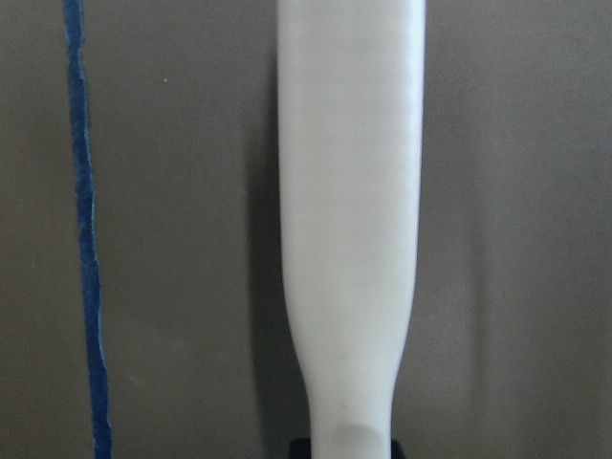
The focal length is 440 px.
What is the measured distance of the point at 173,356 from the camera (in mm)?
227

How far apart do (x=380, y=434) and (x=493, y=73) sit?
0.560ft

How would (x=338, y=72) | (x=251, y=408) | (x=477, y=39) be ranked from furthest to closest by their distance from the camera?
(x=251, y=408), (x=477, y=39), (x=338, y=72)

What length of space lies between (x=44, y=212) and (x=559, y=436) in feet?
0.93

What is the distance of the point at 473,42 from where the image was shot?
0.21 meters

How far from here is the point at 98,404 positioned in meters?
0.23

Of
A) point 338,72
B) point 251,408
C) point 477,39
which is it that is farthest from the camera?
point 251,408

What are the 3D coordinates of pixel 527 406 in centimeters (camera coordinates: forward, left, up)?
(21.9, -10.9, -8.9)

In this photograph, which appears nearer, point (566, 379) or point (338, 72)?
point (338, 72)

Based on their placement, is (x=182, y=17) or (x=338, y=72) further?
(x=182, y=17)

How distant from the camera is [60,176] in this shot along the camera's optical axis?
0.22 metres

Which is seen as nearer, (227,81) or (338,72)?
(338,72)

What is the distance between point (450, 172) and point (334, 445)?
14.2 cm

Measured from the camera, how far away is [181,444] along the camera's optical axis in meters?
0.23

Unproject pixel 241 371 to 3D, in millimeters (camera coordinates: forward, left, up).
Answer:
(226, 34, -73)

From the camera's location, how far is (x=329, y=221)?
0.356ft

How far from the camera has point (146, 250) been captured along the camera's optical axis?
0.734ft

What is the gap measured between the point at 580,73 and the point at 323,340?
18.4 centimetres

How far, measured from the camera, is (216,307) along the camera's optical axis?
0.22 meters

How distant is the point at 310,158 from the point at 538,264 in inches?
6.15

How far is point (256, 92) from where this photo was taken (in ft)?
0.70

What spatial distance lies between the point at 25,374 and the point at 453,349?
0.22m

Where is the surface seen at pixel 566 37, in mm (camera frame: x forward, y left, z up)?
(204, -120, 88)
